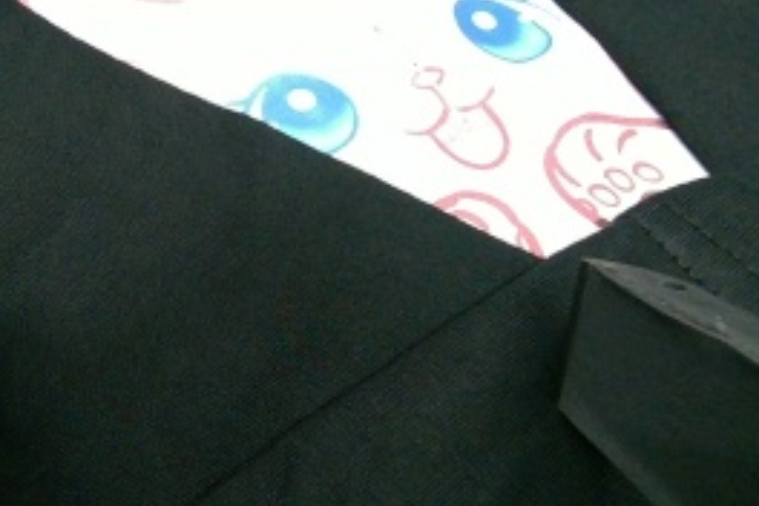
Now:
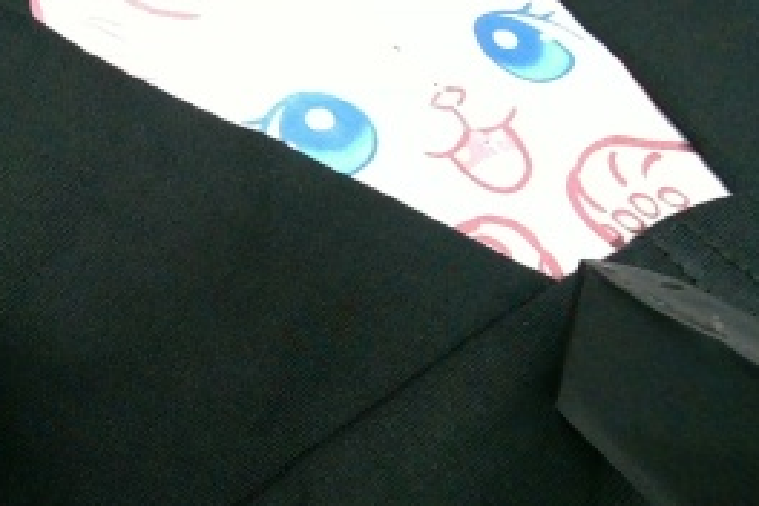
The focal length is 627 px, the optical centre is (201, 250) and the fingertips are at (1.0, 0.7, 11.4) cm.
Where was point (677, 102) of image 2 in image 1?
[651, 79]
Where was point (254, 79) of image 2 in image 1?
[237, 60]
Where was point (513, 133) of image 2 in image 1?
[491, 111]
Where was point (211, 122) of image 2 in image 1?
[196, 104]
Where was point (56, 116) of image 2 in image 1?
[44, 100]
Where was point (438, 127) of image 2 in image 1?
[418, 106]
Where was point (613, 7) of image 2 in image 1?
out of view
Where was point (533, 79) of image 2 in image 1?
[511, 58]
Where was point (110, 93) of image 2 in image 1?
[97, 76]
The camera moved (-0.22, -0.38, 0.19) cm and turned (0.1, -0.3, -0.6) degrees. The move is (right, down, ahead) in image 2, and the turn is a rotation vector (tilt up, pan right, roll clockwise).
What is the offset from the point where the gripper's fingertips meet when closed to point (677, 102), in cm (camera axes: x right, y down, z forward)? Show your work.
Same point in image 1: (651, 79)
Lens distortion: small
Without the rotation = (651, 79) rotated by (-0.1, 0.3, 0.6) degrees = (658, 84)
Disparity in x = 658 - 677 = -19 px
Pixels from centre = 658 - 201 = 457 px
Depth = (focal length × move right - pixels from centre × move ahead) / disparity = (627 × (-0.22) - 457 × 0.19) / (-19) = (-137.94 - 86.83) / (-19) = -224.77 / (-19) = 11.8 cm
Right of the camera = (x - centre x) × depth / focal length = (677 - 201) × 11.8 / 627 = 9.0 cm
Down from the camera = (y - centre y) × depth / focal length = (102 - 250) × 11.8 / 627 = -2.8 cm
Offset = (right, down, depth) - fingertips = (9.0, -2.8, 11.8) - (1.0, 0.7, 11.4) = (8.0, -3.5, 0.4) cm
Between the fingers? no
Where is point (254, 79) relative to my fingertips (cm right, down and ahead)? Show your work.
Same point in image 1: (237, 60)
Lens distortion: small
Without the rotation = (237, 60) rotated by (-0.1, 0.3, 0.6) degrees = (242, 62)
Disparity in y = 62 - 79 = -17 px
Pixels from centre = 62 - 250 = -188 px
Depth = (focal length × move down - pixels from centre × move ahead) / disparity = (627 × (-0.38) - (-188) × 0.19) / (-17) = (-238.26 - (-35.72)) / (-17) = -202.54 / (-17) = 11.9 cm
Right of the camera = (x - centre x) × depth / focal length = (254 - 201) × 11.9 / 627 = 1.0 cm
Down from the camera = (y - centre y) × depth / focal length = (79 - 250) × 11.9 / 627 = -3.2 cm
Offset = (right, down, depth) - fingertips = (1.0, -3.2, 11.9) - (1.0, 0.7, 11.4) = (0.0, -3.9, 0.5) cm
Between the fingers? no
